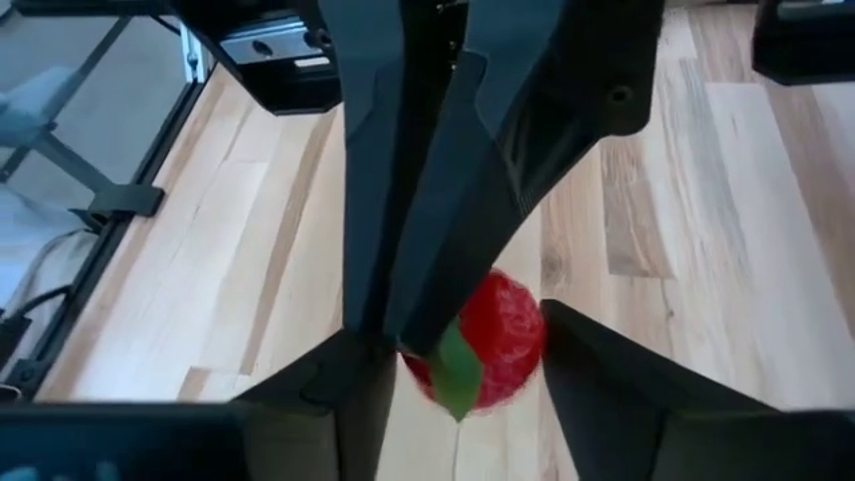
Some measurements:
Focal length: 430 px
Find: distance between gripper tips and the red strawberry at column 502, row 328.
Distance from the claw tips to the red strawberry at column 502, row 328 is estimated at 23mm.
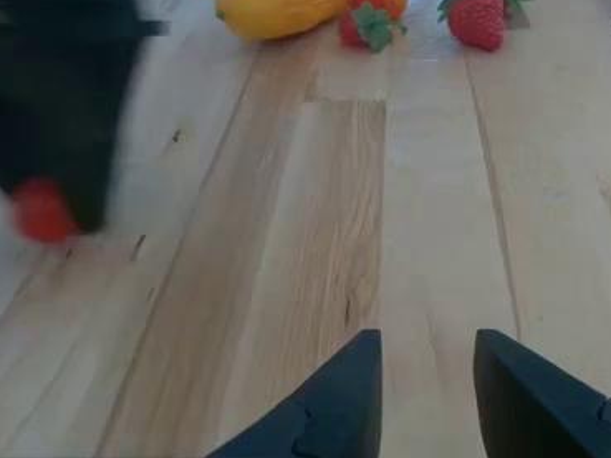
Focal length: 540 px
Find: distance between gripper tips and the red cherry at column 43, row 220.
Distance from the claw tips to the red cherry at column 43, row 220 is estimated at 161mm.
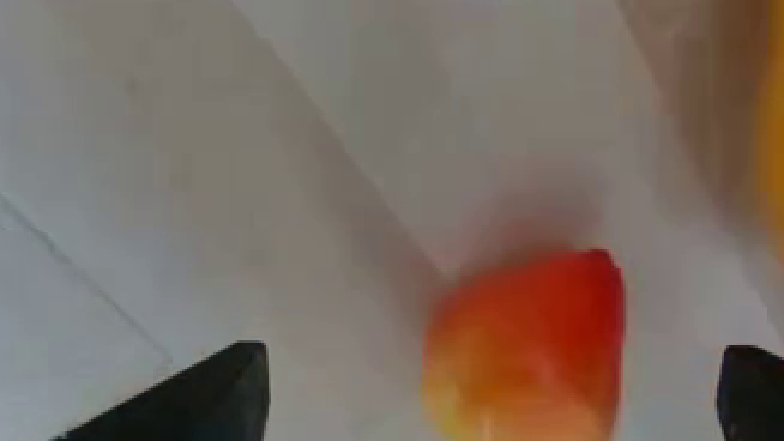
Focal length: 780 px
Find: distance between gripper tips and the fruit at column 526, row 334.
Distance from the claw tips to the fruit at column 526, row 334 is estimated at 7mm.
